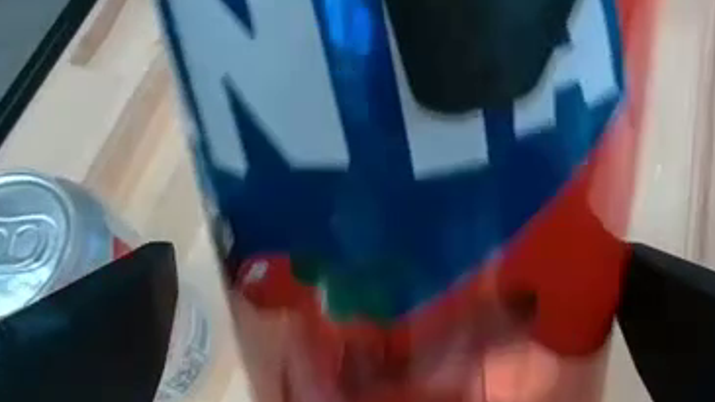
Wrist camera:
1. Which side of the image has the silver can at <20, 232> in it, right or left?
left
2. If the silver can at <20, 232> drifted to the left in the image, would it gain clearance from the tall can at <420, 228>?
yes
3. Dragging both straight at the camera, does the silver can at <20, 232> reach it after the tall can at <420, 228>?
yes
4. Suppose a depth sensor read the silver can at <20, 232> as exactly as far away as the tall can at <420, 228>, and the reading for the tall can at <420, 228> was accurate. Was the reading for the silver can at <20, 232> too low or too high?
too low
